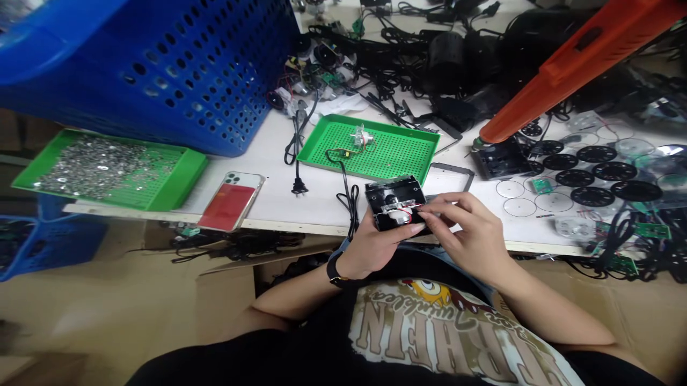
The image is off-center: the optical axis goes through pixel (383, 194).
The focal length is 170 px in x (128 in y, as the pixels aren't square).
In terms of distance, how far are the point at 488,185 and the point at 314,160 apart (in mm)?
357

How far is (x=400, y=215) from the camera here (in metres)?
0.225

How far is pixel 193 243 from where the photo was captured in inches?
23.83

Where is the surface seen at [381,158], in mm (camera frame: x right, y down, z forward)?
(-4, -97, 348)

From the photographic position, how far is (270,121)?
1.268 feet

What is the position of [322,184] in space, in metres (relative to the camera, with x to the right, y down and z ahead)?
(-0.121, -0.028, 0.345)

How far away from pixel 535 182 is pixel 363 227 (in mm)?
347

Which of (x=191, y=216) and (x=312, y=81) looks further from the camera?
(x=312, y=81)

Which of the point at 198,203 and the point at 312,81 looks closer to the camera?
the point at 198,203

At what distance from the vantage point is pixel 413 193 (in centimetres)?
23.8

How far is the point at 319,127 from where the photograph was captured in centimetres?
35.5

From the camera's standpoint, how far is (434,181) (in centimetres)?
34.8

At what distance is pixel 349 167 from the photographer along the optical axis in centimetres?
34.0

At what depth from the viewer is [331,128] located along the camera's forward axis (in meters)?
0.369

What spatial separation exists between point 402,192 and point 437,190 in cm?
12.7

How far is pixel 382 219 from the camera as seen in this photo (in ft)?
0.726

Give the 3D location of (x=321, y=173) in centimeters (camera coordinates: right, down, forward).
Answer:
(-12.6, -5.7, 35.0)

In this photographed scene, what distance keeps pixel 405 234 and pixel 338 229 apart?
0.510 feet

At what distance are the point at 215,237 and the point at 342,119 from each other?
2.234 feet

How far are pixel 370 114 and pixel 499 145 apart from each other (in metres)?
0.286
